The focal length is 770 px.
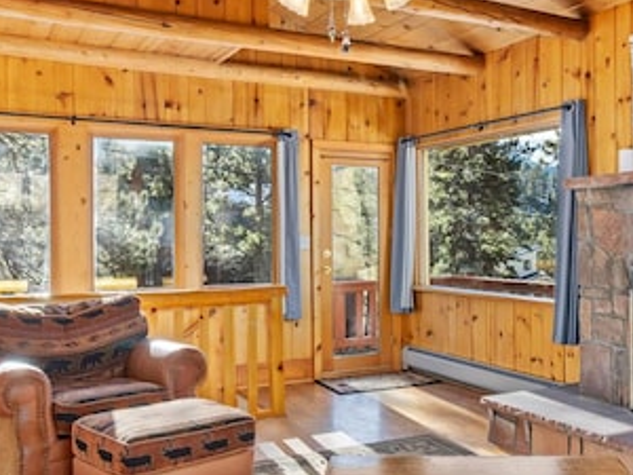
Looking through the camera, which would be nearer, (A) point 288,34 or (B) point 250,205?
(A) point 288,34

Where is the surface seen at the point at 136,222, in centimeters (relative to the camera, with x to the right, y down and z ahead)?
(-141, -9, 651)

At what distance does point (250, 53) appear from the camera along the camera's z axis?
22.0 feet

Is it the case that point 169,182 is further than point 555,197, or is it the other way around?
point 169,182

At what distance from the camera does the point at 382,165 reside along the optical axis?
24.3 ft

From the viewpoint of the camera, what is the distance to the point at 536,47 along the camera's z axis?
222 inches

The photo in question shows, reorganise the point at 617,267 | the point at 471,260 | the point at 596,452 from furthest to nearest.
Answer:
1. the point at 471,260
2. the point at 617,267
3. the point at 596,452

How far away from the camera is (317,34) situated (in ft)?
19.9

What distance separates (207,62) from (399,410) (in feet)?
10.2

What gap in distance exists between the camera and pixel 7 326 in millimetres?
4303

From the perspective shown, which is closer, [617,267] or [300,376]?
[617,267]

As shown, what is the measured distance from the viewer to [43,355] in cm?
430

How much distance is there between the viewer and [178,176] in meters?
6.66

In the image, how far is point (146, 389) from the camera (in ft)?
13.7

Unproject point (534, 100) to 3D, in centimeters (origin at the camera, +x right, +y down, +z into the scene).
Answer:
(162, -101, 566)

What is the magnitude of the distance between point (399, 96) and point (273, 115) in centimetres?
119

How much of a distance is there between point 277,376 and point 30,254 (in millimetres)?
2140

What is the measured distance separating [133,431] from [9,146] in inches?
137

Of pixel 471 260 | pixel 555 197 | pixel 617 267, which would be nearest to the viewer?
pixel 617 267

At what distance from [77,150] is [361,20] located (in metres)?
3.89

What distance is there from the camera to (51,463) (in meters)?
3.81

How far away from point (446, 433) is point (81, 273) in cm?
313

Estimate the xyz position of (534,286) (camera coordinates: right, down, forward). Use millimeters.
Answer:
(1674, 369, 5724)
